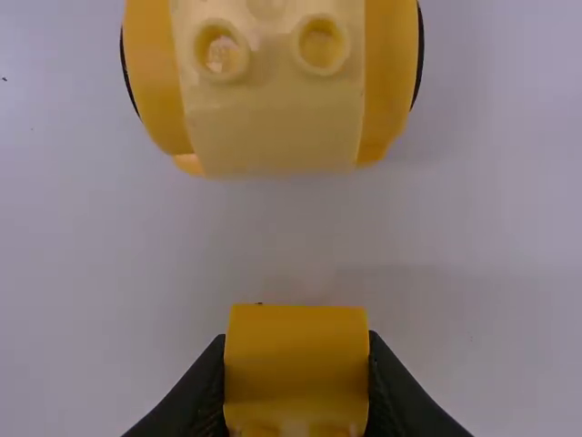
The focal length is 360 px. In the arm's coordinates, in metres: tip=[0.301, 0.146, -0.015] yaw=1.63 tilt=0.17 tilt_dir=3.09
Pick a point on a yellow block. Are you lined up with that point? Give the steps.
Yellow block: at (295, 363)
Going straight down, the gripper lands at: (294, 353)
Offset right in the image ≈ -0.001 m
Offset up in the image ≈ 0.008 m (as if seen from straight overhead; perspective puts the point's pixel below the landing spot)
Image right, in the arm's axes = (cos(yaw), sin(yaw)) = (cos(1.63), sin(1.63)) = (-0.059, 0.998)
Image up, in the arm's axes = (-sin(yaw), cos(yaw)) = (-0.998, -0.059)
Move = offset right × image right + offset up × image up = -0.001 × (-0.059, 0.998) + 0.008 × (-0.998, -0.059) = (-0.008, -0.001) m
Goal = tip + move = (0.301, 0.146) + (-0.008, -0.001) = (0.293, 0.145) m
Length of the move = √((-0.008)² + (-0.001)²) = 0.008 m
Lined up (within 0.02 m)? 0.008 < 0.02, so yes
